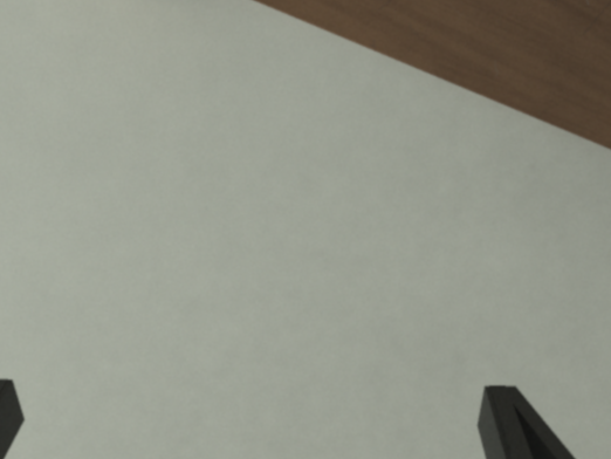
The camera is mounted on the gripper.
**What's the camera's distance to the surface at [232, 231]? Reply in plain English.**
Maybe 22.3 cm.

**What's the camera's distance to the surface at [91, 48]? Reply in plain English.**
Maybe 20.1 cm.

**What's the camera's distance to the surface at [107, 382]? Reply in plain English.**
Maybe 22.0 cm.

**What's the camera's distance to the surface at [448, 310]? Reply in plain English.**
Maybe 25.2 cm.

